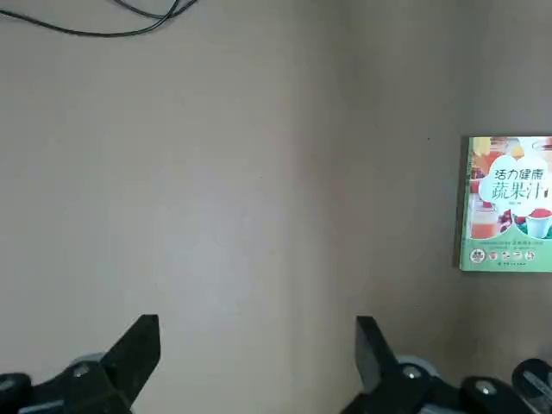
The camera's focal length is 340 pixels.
### i need the depth for point 470,312
Spell it out.
Sixty-three centimetres.

### Tell me the distance from the camera to point 241,372. Spell it out.
Sixty-three centimetres.

### What is the distance between the camera and point 154,292? Spell it out.
Sixty-one centimetres.

### What's the depth to point 272,79? Spell it out.
Fifty-six centimetres.

### Guess how far point 141,135 is from the lens. Spell it out.
Fifty-seven centimetres.

### Guess how far point 459,61 is from the lens. Spell it out.
Fifty-six centimetres.

### How far off is point 459,61 from point 154,292? Spell it out.
Sixty-seven centimetres.

### Is point 44,233 more distant from the camera than 47 centimetres? Return a boolean.
True

